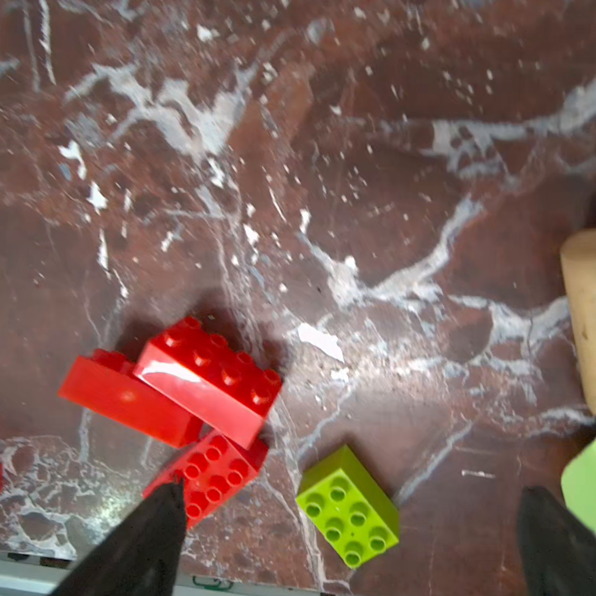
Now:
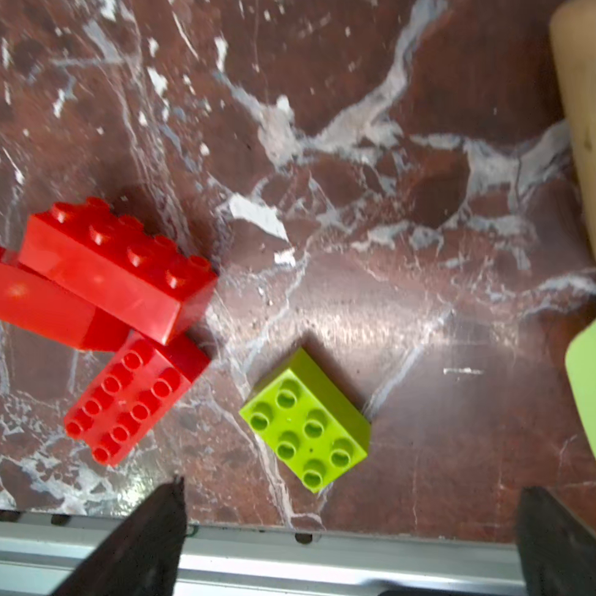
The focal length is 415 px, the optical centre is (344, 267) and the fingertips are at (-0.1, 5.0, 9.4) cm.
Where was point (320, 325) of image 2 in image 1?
[363, 428]
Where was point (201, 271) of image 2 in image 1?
[274, 385]
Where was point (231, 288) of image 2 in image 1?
[292, 394]
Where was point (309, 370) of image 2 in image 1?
[353, 467]
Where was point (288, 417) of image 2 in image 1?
[337, 507]
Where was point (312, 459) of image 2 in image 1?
[352, 541]
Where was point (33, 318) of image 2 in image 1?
[139, 419]
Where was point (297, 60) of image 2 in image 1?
[364, 232]
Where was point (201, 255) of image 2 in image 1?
[271, 368]
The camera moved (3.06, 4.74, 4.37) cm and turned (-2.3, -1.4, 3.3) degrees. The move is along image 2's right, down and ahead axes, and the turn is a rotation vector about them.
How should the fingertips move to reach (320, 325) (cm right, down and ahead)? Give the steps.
Same point in image 1: (363, 428)
Lens distortion: small, but non-square pixels can throw off triangulation
Estimated depth ≈ 18.0 cm
Right of the camera = (x - centre x) * depth / focal length = (320 - 344) * 18.0 / 415 = -1.0 cm
Down from the camera = (y - centre y) * depth / focal length = (325 - 267) * 18.0 / 415 = 2.5 cm
From the fingertips = (right, down, depth) - fingertips = (-1.0, 2.5, 18.0) - (-0.1, 5.0, 9.4) = (-0.9, -2.5, 8.6) cm
Is that point where the fingertips would close? no
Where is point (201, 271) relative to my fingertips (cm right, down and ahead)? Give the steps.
Same point in image 1: (274, 385)
Lens distortion: small, but non-square pixels can throw off triangulation
Estimated depth ≈ 16.9 cm
Right of the camera = (x - centre x) * depth / focal length = (201 - 344) * 16.9 / 415 = -5.8 cm
Down from the camera = (y - centre y) * depth / focal length = (271 - 267) * 16.9 / 415 = 0.2 cm
From the fingertips = (right, down, depth) - fingertips = (-5.8, 0.2, 16.9) - (-0.1, 5.0, 9.4) = (-5.7, -4.8, 7.5) cm
Is that point where the fingertips would close? no
